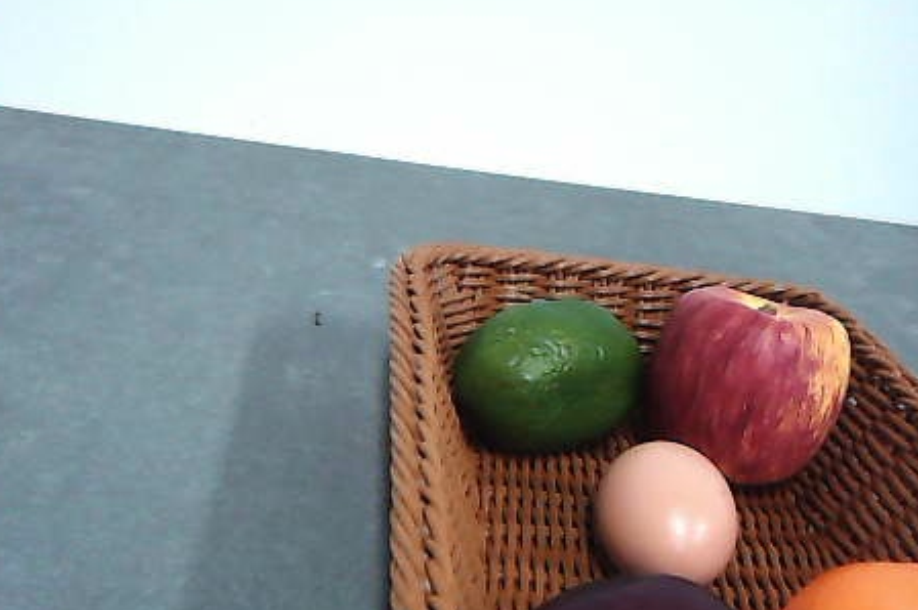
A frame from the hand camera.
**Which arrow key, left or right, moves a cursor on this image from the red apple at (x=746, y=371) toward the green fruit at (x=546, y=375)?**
left

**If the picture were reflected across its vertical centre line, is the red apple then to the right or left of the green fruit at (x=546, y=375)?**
left

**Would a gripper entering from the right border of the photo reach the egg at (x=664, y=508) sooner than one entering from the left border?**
yes

